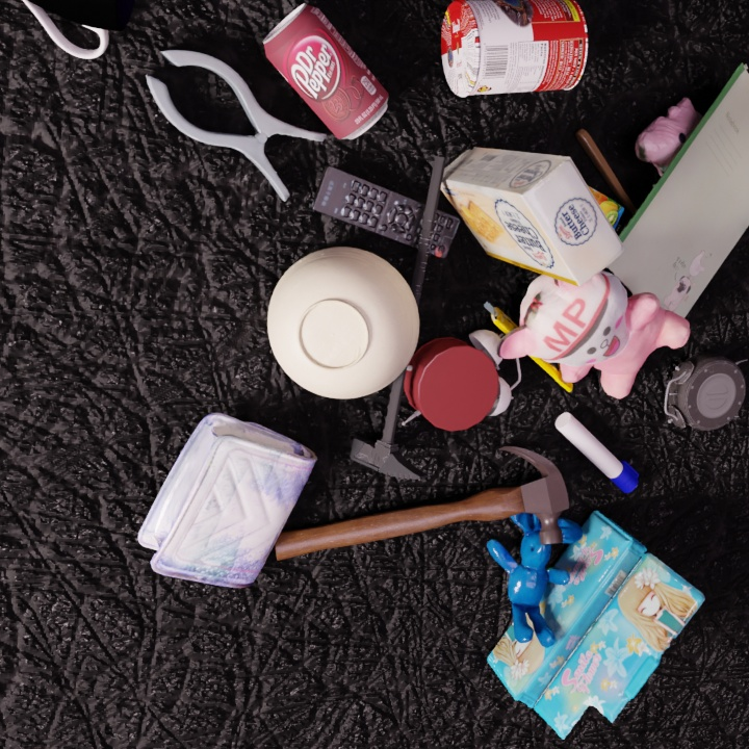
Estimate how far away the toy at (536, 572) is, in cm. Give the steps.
Opposite edges: (525, 512), (525, 644)
True size ≈ 15.2 cm
Size in the image = 644 - 512 = 132 px
Focal length ≈ 950 px
Depth = focal length × true size / size in the image = 950 × 15.2 / 132 = 109.4 cm
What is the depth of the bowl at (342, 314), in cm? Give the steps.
Opposite edges: (266, 323), (419, 323)
True size ≈ 14.6 cm
Size in the image = 419 - 266 = 153 px
Depth = focal length × true size / size in the image = 950 × 14.6 / 153 = 90.7 cm
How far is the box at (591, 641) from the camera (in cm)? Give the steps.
Opposite edges: (650, 553), (535, 712)
True size ≈ 22.3 cm
Size in the image = √((650 - 535)² + (712 - 553)²) = 196 px
Depth = focal length × true size / size in the image = 950 × 22.3 / 196 = 108.1 cm
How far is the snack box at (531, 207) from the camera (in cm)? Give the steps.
Opposite edges: (486, 147), (580, 284)
True size ≈ 15.6 cm
Size in the image = √((580 - 486)² + (284 - 147)²) = 166 px
Depth = focal length × true size / size in the image = 950 × 15.6 / 166 = 89.3 cm
